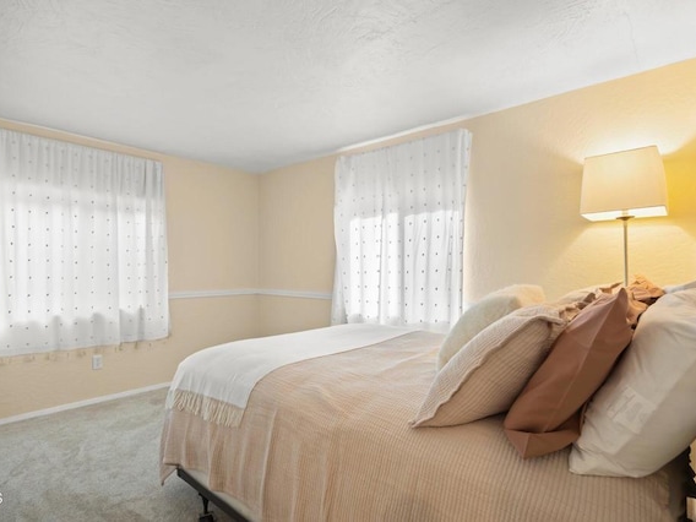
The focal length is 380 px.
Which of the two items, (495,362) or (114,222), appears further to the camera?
(114,222)

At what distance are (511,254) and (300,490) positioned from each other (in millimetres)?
2234

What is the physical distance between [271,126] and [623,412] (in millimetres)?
3042

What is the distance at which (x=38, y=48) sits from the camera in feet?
6.57

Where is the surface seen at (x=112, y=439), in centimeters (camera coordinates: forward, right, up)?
(266, -166, -125)

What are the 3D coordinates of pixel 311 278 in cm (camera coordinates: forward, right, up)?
(419, -40, -20)

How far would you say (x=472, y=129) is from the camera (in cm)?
306

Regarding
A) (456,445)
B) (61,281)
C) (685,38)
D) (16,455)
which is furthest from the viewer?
(61,281)

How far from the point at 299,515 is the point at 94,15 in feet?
7.55

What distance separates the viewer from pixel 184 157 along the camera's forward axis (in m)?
4.05

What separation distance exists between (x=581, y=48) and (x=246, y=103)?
6.95 feet

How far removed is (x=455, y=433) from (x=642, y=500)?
0.43m

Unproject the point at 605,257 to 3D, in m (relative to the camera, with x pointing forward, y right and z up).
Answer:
(2.47, 1.65, 0.02)

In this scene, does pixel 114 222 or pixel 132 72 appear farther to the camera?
pixel 114 222

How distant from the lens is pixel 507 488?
0.94 m

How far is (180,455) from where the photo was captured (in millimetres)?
1835

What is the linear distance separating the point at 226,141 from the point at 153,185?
2.93 feet

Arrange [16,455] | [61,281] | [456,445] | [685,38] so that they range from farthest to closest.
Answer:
[61,281] > [16,455] > [685,38] > [456,445]

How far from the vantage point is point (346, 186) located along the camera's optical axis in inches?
150

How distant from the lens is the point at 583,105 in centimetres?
257

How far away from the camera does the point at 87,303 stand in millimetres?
3316

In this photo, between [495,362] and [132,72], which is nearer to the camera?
[495,362]

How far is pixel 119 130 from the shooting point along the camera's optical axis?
3.22 metres
